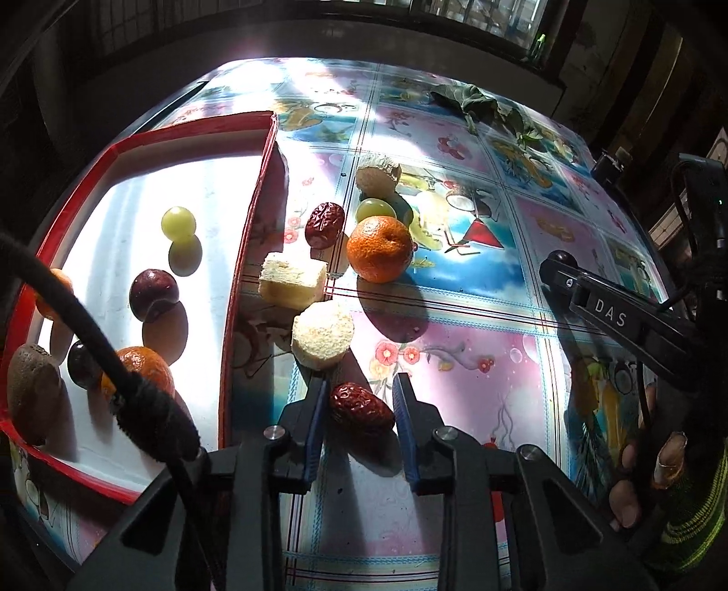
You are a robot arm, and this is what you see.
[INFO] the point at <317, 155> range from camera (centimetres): 21.7
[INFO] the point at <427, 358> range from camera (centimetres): 14.1
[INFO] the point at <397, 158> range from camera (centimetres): 22.7
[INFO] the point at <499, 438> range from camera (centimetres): 12.3
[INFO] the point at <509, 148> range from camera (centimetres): 29.4
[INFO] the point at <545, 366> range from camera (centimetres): 14.7
